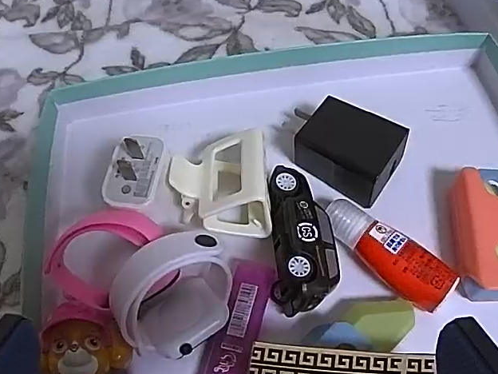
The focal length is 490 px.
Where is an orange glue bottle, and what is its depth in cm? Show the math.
Pixel: (400, 260)
Endpoints: (370, 272), (401, 232)
Apparent size = sqrt((401 - 370)**2 + (272 - 232)**2) = 51 px
Physical size ~ 2.4 cm
Distance from the camera = focal length * physical size / apparent size = 490 * 2.4 / 51 = 23.1 cm
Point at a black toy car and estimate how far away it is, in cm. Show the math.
Pixel: (302, 243)
Endpoints: (300, 172), (306, 311)
Apparent size = sqrt((306 - 300)**2 + (311 - 172)**2) = 139 px
Physical size ~ 6.6 cm
Distance from the camera = focal length * physical size / apparent size = 490 * 6.6 / 139 = 23.3 cm
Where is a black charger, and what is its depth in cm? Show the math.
Pixel: (351, 148)
Endpoints: (302, 126), (393, 171)
Apparent size = sqrt((393 - 302)**2 + (171 - 126)**2) = 102 px
Physical size ~ 5.3 cm
Distance from the camera = focal length * physical size / apparent size = 490 * 5.3 / 102 = 25.5 cm
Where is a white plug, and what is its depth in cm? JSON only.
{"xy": [132, 171], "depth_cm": 23.1}
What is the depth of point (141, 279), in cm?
19.8
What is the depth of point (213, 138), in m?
0.29
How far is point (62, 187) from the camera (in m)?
0.28
